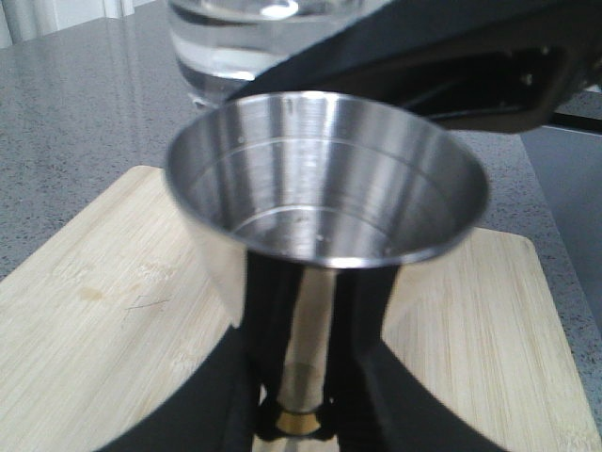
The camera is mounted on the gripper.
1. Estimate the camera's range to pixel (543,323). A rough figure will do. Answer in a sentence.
Pixel (543,323) sits 24 cm from the camera.
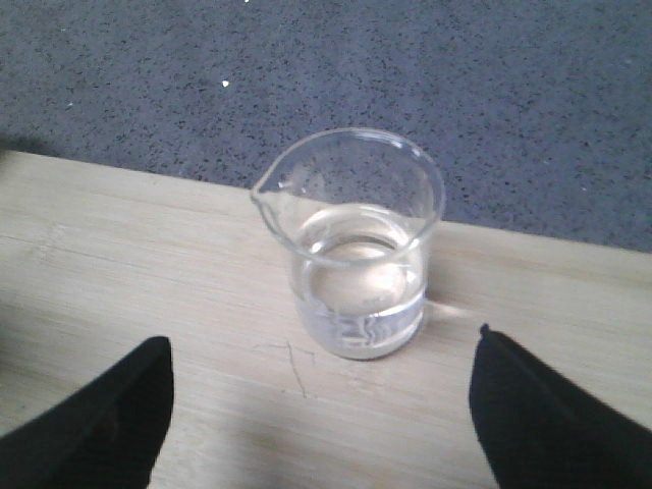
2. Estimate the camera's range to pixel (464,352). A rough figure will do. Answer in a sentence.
Pixel (464,352) sits 16 cm from the camera.
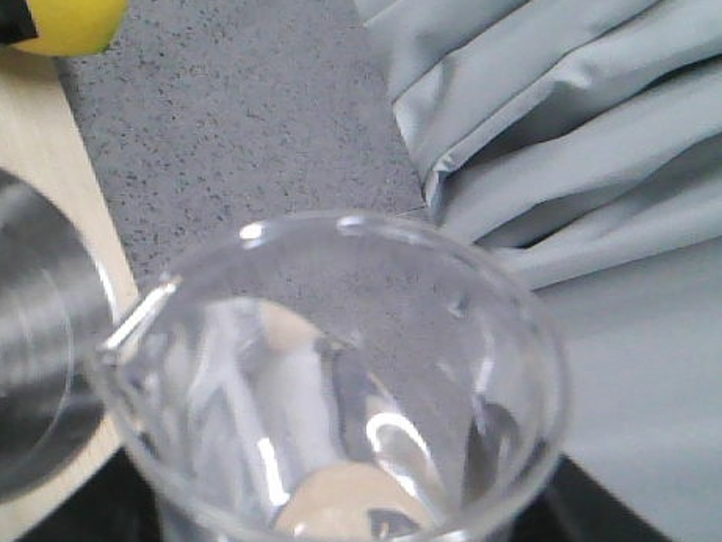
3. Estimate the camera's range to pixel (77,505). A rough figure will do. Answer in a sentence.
Pixel (77,505) sits 9 cm from the camera.
